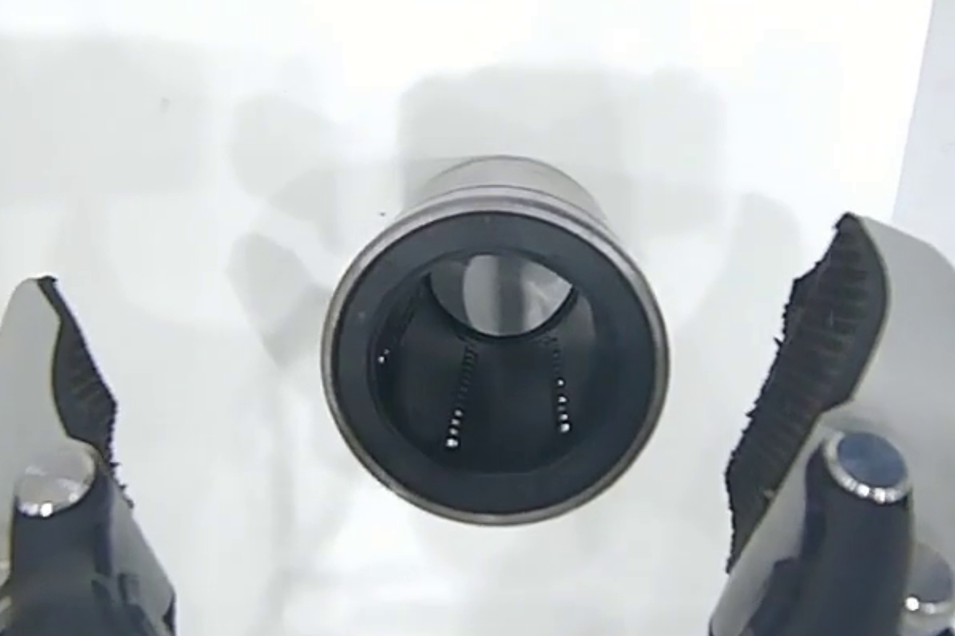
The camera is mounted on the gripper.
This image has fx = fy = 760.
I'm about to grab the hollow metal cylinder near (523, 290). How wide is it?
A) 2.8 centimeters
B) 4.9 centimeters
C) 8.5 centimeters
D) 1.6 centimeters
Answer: B)
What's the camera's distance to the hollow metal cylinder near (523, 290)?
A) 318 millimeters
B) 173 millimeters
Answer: B)
